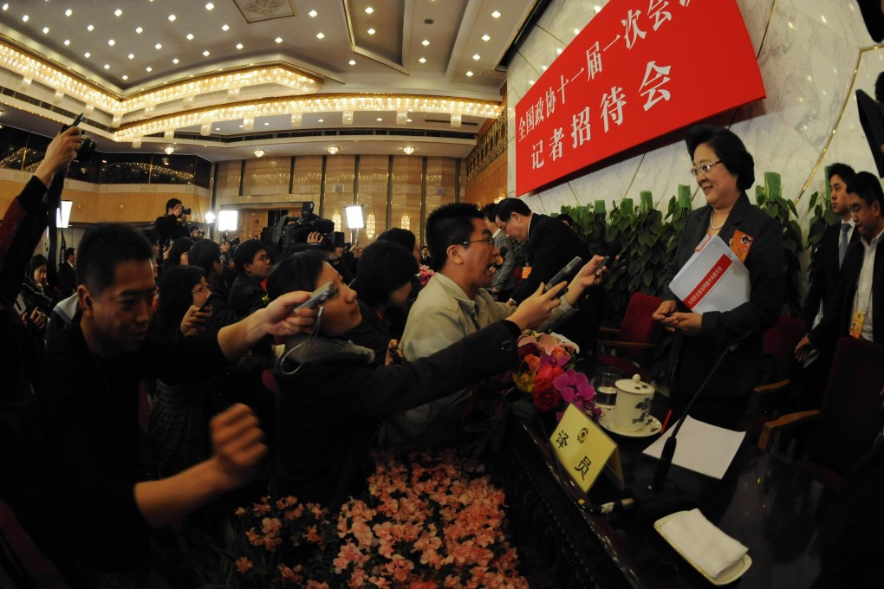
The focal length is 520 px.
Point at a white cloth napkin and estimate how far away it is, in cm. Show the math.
Location: (702, 542)
Edges: (666, 521), (736, 562)
Size in the image = √((736 − 666)² + (562 − 521)²) = 81 px
Real size ≈ 13.9 cm
Distance = focal length × real size / size in the image = 520 × 13.9 / 81 = 89.2 cm
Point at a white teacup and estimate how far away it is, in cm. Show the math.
Location: (632, 404)
Edges: (627, 431), (637, 374)
Size in the image = √((637 − 627)² + (431 − 374)²) = 58 px
Real size ≈ 14.7 cm
Distance = focal length × real size / size in the image = 520 × 14.7 / 58 = 131.8 cm
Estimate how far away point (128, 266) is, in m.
1.294
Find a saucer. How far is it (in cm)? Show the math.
Location: (636, 433)
Edges: (602, 426), (662, 426)
Size in the image = 662 − 602 = 60 px
Real size ≈ 15.5 cm
Distance = focal length × real size / size in the image = 520 × 15.5 / 60 = 134.3 cm
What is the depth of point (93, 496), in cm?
101.9
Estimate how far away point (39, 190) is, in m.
1.716
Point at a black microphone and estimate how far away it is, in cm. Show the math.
Location: (659, 485)
Edges: (646, 511), (752, 327)
Size in the image = √((752 − 646)² + (511 − 327)²) = 212 px
Real size ≈ 41.4 cm
Distance = focal length × real size / size in the image = 520 × 41.4 / 212 = 101.5 cm
